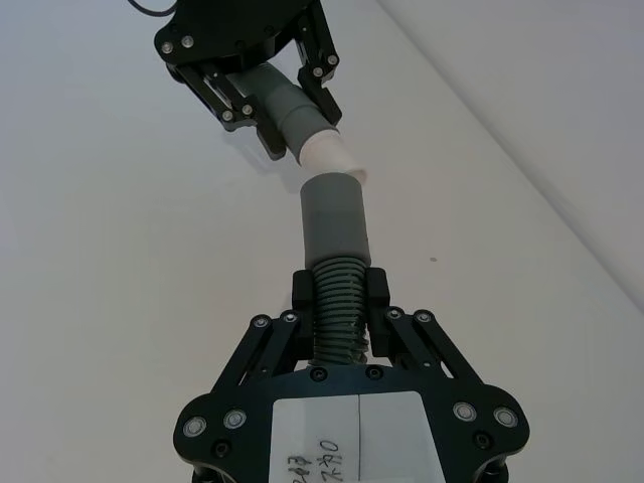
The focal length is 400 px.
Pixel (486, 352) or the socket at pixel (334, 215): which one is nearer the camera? The socket at pixel (334, 215) is in front.
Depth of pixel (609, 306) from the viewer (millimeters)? Maybe 327 millimeters.
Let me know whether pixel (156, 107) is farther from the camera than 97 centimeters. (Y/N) N
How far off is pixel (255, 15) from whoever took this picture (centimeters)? It's 20 centimeters away.
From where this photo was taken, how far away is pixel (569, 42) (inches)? Roughly 15 inches.
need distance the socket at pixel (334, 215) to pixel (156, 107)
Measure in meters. Looks like 0.34 meters.
